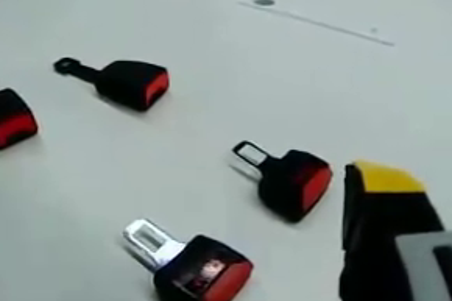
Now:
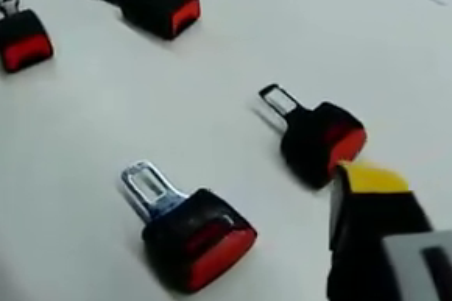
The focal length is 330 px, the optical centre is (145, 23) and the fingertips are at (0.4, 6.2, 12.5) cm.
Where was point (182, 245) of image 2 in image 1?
[190, 284]
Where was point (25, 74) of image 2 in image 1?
[14, 150]
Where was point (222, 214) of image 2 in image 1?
[221, 253]
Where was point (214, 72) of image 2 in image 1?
[188, 136]
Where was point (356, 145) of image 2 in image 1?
[324, 183]
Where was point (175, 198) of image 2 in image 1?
[175, 246]
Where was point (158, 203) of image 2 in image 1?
[161, 253]
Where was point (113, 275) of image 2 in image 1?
out of view
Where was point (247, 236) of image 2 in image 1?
[245, 268]
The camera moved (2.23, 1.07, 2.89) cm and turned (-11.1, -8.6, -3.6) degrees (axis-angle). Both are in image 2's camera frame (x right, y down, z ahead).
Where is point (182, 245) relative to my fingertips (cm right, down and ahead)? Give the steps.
Same point in image 1: (190, 284)
Lens distortion: too large to triangulate
Depth ≈ 13.3 cm
Right of the camera ≈ 1.8 cm
Down from the camera ≈ 10.8 cm
Offset = (right, down, depth) - fingertips = (1.8, 10.8, 13.3) - (0.4, 6.2, 12.5) = (1.4, 4.6, 0.8) cm
Is that point where the fingertips would close? no
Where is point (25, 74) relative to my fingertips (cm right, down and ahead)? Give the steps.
Same point in image 1: (14, 150)
Lens distortion: too large to triangulate
Depth ≈ 28.6 cm
Right of the camera ≈ -11.0 cm
Down from the camera ≈ 4.6 cm
Offset = (right, down, depth) - fingertips = (-11.0, 4.6, 28.6) - (0.4, 6.2, 12.5) = (-11.4, -1.6, 16.1) cm
Is that point where the fingertips would close? no
